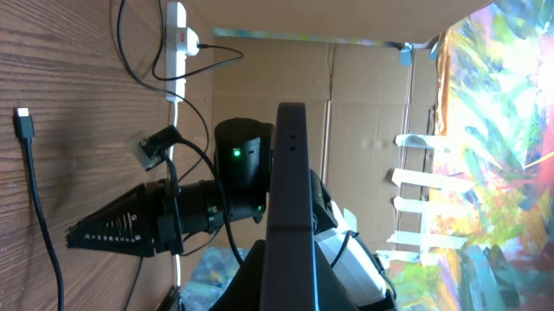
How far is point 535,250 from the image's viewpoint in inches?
44.92

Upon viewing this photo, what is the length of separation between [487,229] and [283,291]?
1.399 metres

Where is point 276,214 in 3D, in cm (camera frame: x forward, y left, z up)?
(7.8, 0.0, -1.6)

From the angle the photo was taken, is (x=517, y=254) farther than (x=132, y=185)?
Yes

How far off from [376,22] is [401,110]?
361 mm

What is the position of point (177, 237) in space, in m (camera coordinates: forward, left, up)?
(0.285, 0.102, -0.083)

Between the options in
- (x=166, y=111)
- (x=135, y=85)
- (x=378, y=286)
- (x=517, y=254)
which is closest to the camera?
(x=378, y=286)

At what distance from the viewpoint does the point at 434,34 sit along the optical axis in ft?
3.022

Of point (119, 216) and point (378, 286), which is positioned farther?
point (378, 286)

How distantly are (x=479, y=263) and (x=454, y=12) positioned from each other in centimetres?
99.0

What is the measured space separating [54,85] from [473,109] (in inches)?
50.26

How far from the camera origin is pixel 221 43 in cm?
105.2

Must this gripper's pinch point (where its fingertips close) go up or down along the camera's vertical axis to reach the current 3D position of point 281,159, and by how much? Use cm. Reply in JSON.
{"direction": "up", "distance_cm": 3.3}

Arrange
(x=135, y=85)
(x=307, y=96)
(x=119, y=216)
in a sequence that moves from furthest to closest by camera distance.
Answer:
1. (x=307, y=96)
2. (x=135, y=85)
3. (x=119, y=216)

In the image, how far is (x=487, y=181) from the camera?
1.117 meters

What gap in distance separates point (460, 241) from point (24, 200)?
4.438 ft

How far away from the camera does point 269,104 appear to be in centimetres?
106.9

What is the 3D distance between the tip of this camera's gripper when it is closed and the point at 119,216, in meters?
0.241

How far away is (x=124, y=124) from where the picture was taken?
1.431 ft

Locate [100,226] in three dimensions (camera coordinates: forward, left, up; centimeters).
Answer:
(27.5, 17.4, -7.0)

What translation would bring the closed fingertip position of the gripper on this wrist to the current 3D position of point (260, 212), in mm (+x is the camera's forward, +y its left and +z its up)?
(244, 19, -35)

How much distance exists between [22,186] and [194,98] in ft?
1.946

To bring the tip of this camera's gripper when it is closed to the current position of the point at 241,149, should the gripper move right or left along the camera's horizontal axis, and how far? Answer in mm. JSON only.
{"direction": "left", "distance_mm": 38}

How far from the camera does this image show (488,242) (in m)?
1.140

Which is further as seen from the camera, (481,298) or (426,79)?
(481,298)

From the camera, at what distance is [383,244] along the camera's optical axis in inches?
44.47

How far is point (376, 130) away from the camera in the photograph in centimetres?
108.0
